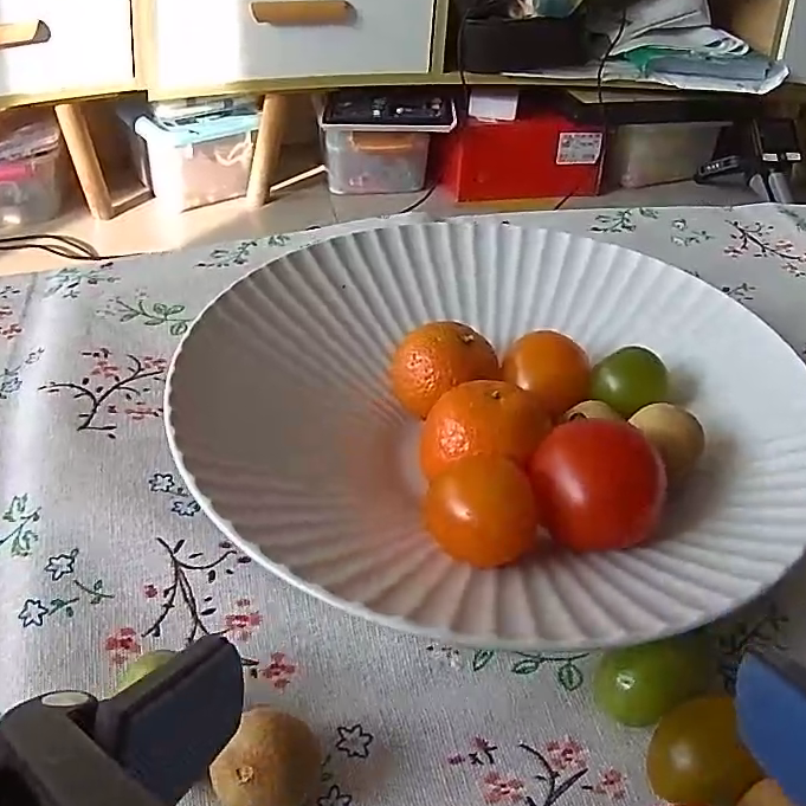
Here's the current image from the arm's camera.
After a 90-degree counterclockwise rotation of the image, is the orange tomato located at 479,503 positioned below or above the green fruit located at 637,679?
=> below
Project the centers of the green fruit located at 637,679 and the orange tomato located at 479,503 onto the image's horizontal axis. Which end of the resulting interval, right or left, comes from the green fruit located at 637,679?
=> right
